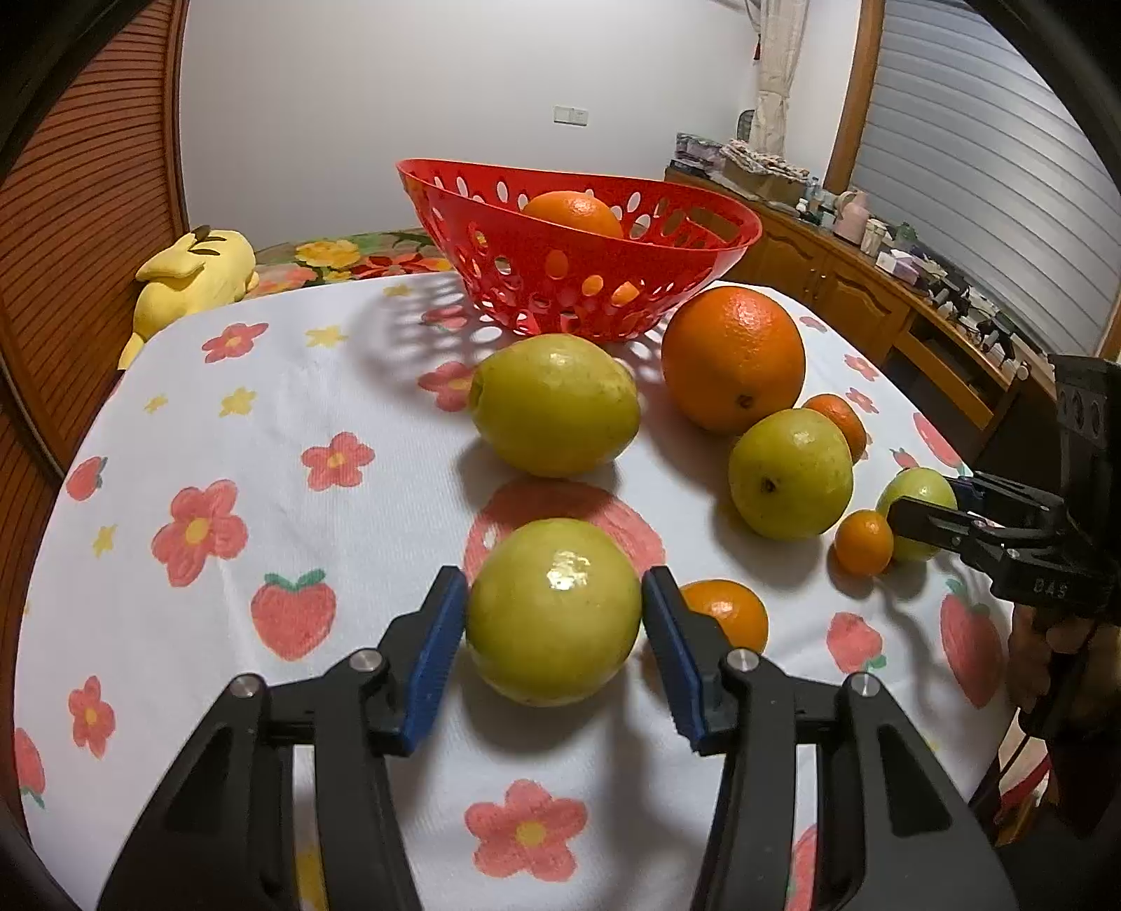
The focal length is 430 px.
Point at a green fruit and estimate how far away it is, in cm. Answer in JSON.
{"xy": [554, 605], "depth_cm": 9.8}
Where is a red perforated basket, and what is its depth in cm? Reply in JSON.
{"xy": [539, 276], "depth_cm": 20.0}
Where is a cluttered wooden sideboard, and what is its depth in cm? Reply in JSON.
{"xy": [901, 349], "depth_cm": 101.8}
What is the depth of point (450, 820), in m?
0.090
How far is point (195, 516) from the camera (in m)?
0.141
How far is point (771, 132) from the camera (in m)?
1.442
